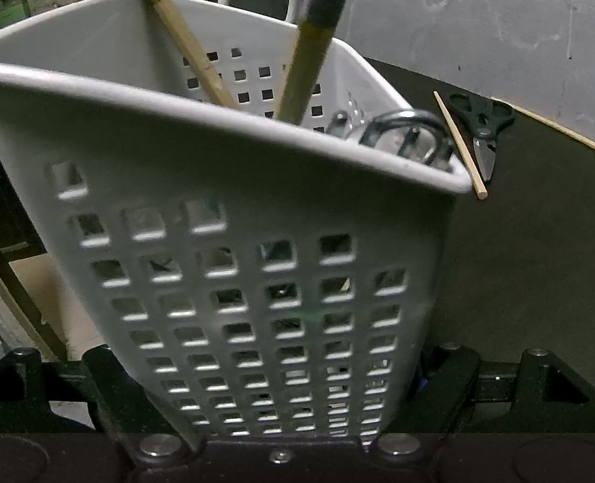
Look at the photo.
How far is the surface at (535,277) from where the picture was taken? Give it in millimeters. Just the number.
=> 228
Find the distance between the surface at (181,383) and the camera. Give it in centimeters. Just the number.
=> 8.8
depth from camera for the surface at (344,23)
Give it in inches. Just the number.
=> 25.3
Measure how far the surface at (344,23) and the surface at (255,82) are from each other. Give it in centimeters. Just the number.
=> 59.1
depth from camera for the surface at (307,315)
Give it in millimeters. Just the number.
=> 77
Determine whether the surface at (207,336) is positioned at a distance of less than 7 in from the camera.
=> yes
